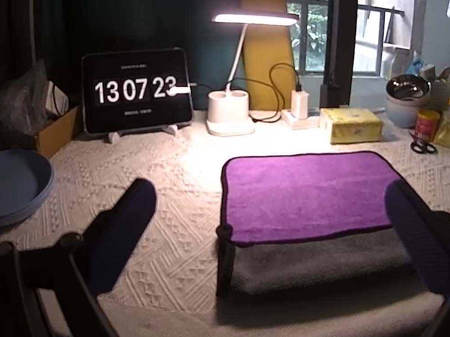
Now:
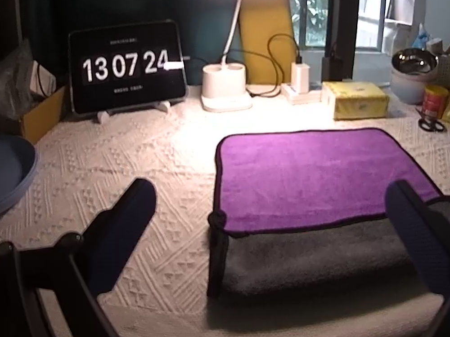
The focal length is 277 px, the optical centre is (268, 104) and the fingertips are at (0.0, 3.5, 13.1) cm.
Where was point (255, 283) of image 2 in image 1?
[260, 284]
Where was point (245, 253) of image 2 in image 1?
[250, 260]
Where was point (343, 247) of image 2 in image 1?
[337, 255]
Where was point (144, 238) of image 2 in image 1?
[156, 246]
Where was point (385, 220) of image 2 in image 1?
[377, 232]
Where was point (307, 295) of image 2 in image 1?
[305, 296]
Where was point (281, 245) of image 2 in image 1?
[282, 253]
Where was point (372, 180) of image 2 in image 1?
[365, 199]
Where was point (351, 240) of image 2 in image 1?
[345, 249]
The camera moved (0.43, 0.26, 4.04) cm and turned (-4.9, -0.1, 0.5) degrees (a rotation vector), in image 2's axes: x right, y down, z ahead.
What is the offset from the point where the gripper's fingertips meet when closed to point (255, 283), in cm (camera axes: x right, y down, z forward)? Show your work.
Match in image 1: (260, 284)
Lens distortion: too large to triangulate
Depth by eye ≈ 19.3 cm
Right of the camera ≈ -1.0 cm
Down from the camera ≈ 14.8 cm
From the fingertips = (right, down, depth) - fingertips = (-1.0, 14.8, 19.3) - (0.0, 3.5, 13.1) = (-1.0, 11.3, 6.2) cm
Is that point where the fingertips would close? no
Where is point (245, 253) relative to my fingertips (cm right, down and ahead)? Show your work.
Match in image 1: (250, 260)
Lens distortion: too large to triangulate
Depth by eye ≈ 23.2 cm
Right of the camera ≈ -2.1 cm
Down from the camera ≈ 14.0 cm
From the fingertips = (right, down, depth) - fingertips = (-2.1, 14.0, 23.2) - (0.0, 3.5, 13.1) = (-2.1, 10.5, 10.1) cm
Is that point where the fingertips would close? no
